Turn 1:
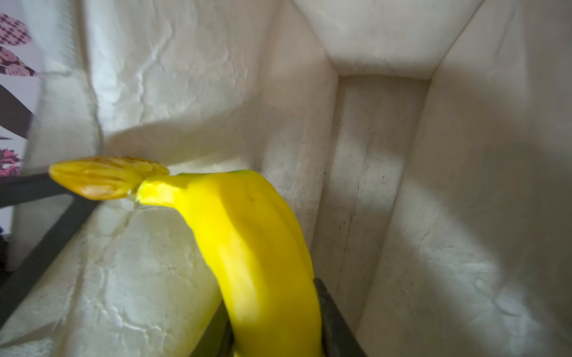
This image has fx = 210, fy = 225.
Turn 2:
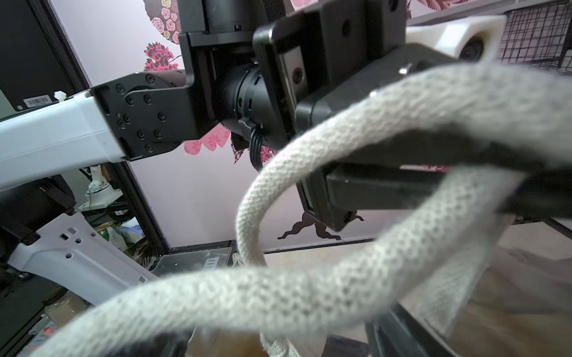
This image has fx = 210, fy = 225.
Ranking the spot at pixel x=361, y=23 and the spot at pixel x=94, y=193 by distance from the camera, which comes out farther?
The spot at pixel x=94, y=193.

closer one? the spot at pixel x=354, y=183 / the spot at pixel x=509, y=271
The spot at pixel x=354, y=183.

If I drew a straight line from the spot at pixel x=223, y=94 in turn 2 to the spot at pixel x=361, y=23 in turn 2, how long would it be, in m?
About 0.094 m.

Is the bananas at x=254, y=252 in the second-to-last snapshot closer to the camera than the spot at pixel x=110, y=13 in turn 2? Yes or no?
Yes.

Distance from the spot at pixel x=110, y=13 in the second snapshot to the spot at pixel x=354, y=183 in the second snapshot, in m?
About 0.626 m.

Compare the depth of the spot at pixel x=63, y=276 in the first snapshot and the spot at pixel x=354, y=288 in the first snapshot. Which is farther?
The spot at pixel x=354, y=288 in the first snapshot.

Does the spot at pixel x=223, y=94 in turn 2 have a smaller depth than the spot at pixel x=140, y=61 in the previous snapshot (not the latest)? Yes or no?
No.

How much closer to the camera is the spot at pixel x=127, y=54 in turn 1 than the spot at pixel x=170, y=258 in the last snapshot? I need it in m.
0.549 m.

